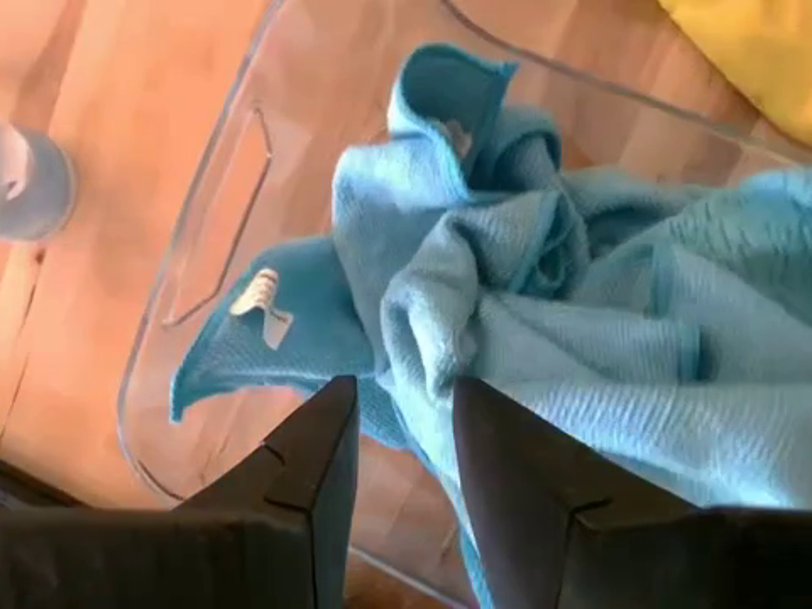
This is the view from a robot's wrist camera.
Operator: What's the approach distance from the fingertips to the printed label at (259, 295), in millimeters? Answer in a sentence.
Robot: The gripper's remaining advance to be level with the printed label at (259, 295) is 83 mm.
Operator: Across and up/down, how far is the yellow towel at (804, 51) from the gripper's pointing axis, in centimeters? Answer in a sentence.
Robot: It's 16.2 cm to the right and 7.8 cm up in the gripper's frame.
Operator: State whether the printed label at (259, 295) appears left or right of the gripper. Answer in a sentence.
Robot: To reach the printed label at (259, 295), the hand has to go left.
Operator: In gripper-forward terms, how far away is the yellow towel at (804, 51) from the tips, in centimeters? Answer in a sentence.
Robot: The axial distance from the jaws to the yellow towel at (804, 51) is 13.7 cm.
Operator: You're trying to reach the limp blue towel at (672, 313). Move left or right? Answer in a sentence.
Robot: From the hand's current position, the limp blue towel at (672, 313) is to the right.
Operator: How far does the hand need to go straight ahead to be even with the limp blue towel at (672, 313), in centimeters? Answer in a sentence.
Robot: The approach-axis offset between the TCP and the limp blue towel at (672, 313) is 4.9 cm.
